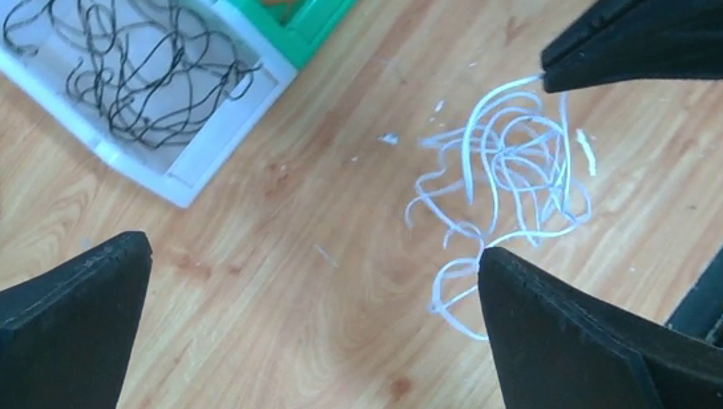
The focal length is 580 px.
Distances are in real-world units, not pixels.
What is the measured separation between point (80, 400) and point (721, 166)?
43.4cm

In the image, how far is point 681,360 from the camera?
80mm

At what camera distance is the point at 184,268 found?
0.41m

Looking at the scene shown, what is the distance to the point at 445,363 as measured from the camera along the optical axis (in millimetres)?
407

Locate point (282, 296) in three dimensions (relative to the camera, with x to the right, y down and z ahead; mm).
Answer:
(-57, 65, 406)

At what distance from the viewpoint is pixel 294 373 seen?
0.41 meters

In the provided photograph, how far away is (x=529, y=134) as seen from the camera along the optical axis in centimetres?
41.1

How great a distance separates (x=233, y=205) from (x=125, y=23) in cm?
15.5

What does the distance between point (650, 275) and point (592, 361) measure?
0.36m

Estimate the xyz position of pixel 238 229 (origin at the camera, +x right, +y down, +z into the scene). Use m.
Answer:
(-0.088, 0.017, 0.407)

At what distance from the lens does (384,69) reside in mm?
411

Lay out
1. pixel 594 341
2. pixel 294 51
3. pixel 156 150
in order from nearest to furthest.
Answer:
pixel 594 341, pixel 294 51, pixel 156 150

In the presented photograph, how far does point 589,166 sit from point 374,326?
18.7 centimetres

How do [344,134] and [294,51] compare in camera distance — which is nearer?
[294,51]

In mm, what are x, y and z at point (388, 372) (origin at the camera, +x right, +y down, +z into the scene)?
(18, 117, 407)

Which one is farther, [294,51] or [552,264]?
[552,264]

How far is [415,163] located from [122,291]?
299 millimetres

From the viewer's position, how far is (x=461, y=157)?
40.3 cm

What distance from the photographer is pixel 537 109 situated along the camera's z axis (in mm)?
412

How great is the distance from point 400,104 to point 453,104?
0.04m

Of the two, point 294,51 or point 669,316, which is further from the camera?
point 669,316

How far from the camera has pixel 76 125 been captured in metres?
0.33

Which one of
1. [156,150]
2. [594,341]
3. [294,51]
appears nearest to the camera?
[594,341]
